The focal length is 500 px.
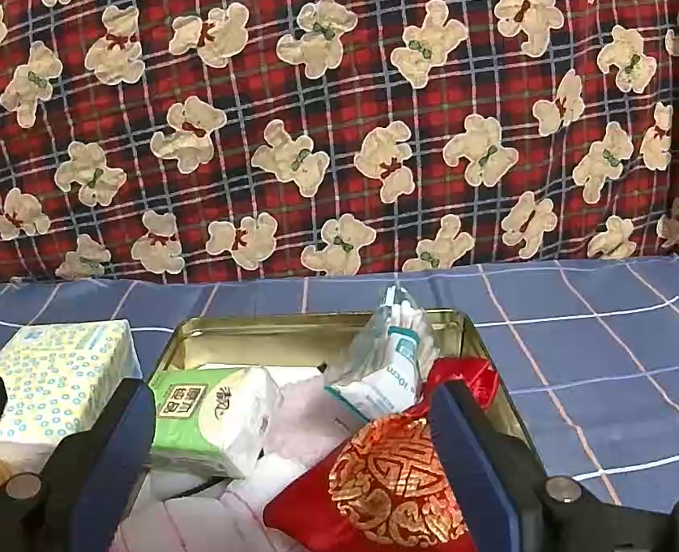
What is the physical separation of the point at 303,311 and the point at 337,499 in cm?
29.3

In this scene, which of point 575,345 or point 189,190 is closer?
point 575,345

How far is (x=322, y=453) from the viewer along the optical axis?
0.688ft

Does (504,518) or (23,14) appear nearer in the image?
(504,518)

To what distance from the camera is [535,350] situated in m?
0.38

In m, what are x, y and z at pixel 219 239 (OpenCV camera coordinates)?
(-0.122, -0.037, 0.497)

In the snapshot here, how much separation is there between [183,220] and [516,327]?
332 millimetres

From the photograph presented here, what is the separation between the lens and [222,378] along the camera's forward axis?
0.22 metres

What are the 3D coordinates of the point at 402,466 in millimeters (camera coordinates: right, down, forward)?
(23, 67, 165)

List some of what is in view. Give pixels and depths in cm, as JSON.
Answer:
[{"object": "gauze packet", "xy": [390, 356], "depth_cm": 23.2}, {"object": "open gold tin", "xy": [326, 323], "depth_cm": 34.2}, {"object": "red embroidered pouch", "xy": [390, 502], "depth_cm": 15.6}, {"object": "green tissue pack", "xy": [212, 412], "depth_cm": 20.6}]

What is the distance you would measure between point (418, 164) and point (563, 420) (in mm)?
280

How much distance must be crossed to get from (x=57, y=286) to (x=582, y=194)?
22.76 inches

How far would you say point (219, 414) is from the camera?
0.20 metres

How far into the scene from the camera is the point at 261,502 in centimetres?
18.9

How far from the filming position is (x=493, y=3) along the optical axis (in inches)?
15.98

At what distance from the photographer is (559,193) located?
49.0 cm

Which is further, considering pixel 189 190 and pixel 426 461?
pixel 189 190

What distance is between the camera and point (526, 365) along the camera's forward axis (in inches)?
14.14
